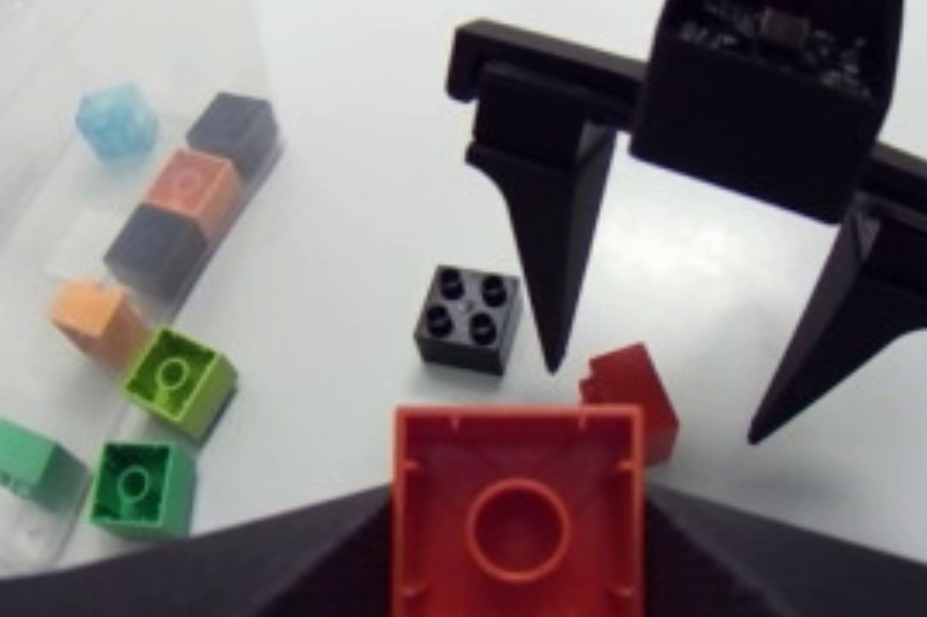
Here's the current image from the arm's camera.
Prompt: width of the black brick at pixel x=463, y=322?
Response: around 1.2 inches

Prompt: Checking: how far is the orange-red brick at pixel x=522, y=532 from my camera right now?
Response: around 3.9 inches

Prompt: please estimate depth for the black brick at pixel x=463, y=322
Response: around 10.9 inches

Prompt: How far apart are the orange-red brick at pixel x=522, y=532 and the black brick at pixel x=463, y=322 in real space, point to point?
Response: around 7.1 inches

